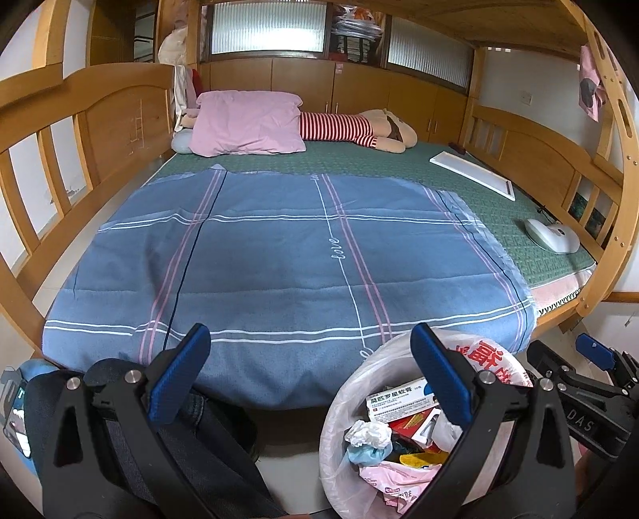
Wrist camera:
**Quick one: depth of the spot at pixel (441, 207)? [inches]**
26.4 inches.

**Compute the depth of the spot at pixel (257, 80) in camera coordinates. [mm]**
1192 millimeters.

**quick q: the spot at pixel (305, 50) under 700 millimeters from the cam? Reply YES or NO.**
NO.

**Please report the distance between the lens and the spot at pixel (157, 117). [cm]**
79.0 centimeters.

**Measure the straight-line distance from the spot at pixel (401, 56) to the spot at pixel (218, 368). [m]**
1.897 meters.

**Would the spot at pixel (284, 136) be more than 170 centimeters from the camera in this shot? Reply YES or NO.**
NO.

